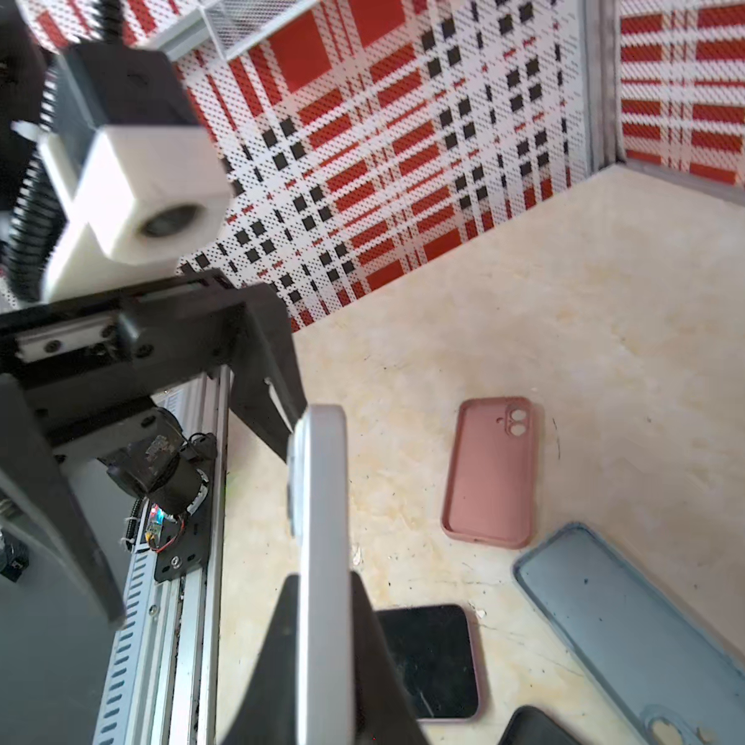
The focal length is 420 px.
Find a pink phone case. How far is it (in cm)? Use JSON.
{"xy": [490, 477], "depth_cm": 40.2}
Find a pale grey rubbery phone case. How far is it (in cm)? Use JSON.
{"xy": [663, 671], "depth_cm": 26.4}
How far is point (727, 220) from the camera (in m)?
0.485
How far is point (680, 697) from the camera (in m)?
0.253
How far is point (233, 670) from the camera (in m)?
0.385
